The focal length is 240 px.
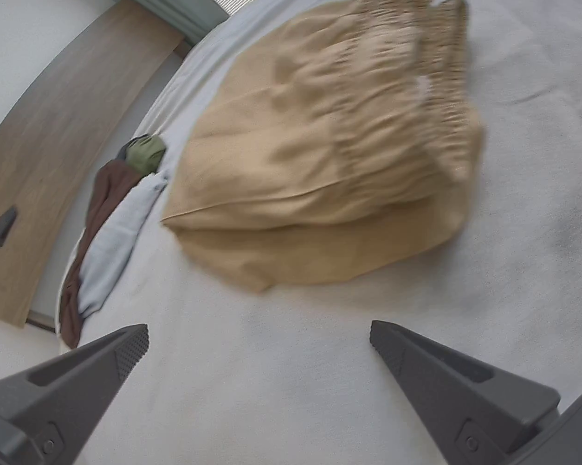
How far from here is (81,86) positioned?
61.6 centimetres

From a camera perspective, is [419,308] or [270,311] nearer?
[419,308]

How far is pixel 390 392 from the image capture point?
86 mm

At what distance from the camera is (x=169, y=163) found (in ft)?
1.195

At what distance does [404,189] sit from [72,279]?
0.541m

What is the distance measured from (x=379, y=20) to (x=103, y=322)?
455mm

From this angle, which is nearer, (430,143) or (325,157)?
(430,143)

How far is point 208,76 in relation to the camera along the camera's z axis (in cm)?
44.1

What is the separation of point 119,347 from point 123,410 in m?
0.210

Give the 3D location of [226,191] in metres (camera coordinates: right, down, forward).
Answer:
(-0.034, -0.022, 0.123)

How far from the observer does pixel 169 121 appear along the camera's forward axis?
48.0 centimetres

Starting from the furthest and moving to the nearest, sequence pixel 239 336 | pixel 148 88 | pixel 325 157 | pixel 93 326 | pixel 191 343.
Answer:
pixel 148 88 > pixel 93 326 > pixel 191 343 > pixel 239 336 > pixel 325 157

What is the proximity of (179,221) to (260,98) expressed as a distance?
105mm

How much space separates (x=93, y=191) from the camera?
17.48 inches

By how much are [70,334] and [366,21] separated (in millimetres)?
586

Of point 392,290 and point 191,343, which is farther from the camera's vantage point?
point 191,343

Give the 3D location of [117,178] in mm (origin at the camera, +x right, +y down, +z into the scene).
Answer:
(-346, -104, 398)

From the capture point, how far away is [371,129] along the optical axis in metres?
0.077

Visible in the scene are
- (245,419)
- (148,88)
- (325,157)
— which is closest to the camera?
(325,157)

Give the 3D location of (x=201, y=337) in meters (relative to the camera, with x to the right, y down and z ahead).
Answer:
(-0.064, 0.078, 0.162)

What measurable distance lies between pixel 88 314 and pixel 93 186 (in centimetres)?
29.9

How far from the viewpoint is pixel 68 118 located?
597 mm

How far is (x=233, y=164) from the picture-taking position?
0.398 ft
